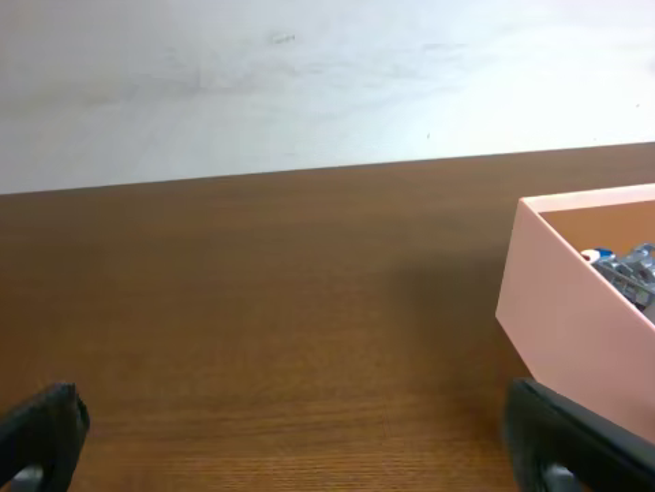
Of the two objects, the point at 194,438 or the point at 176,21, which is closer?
the point at 194,438

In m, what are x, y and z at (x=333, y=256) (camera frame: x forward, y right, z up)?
(0.435, 0.005, -0.010)

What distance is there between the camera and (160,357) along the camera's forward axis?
33.4 centimetres

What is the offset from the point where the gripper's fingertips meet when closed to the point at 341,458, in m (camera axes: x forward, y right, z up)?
(0.164, 0.016, -0.090)

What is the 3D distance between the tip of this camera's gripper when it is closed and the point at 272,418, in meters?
0.206

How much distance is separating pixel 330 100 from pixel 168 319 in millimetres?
346

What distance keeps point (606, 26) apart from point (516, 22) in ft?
0.344

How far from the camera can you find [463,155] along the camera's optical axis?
0.611 metres

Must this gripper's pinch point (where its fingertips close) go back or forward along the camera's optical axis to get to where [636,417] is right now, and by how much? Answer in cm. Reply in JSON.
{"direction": "forward", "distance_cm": 11.2}

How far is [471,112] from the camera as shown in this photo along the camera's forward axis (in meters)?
0.581

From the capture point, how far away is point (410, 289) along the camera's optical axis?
0.386 m

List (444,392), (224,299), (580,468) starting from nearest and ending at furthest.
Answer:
(580,468), (444,392), (224,299)

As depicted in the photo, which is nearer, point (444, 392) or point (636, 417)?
point (636, 417)

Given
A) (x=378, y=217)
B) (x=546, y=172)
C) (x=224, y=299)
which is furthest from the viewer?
(x=546, y=172)

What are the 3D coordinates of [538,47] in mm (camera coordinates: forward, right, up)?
(542, 250, 236)

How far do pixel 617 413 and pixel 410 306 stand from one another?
0.167 m

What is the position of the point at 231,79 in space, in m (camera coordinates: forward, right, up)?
(0.549, -0.122, 0.208)

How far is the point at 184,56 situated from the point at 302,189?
0.217 meters

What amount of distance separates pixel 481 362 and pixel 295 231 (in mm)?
236

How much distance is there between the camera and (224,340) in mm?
345

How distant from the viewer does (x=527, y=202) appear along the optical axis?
0.296 meters

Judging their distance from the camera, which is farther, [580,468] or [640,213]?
[640,213]

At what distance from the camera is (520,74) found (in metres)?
0.559

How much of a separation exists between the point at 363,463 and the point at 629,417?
13.4 cm

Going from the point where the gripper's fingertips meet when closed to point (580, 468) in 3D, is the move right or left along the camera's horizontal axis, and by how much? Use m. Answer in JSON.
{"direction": "right", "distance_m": 0.049}

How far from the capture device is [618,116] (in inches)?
23.22

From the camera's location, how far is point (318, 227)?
48.3 cm
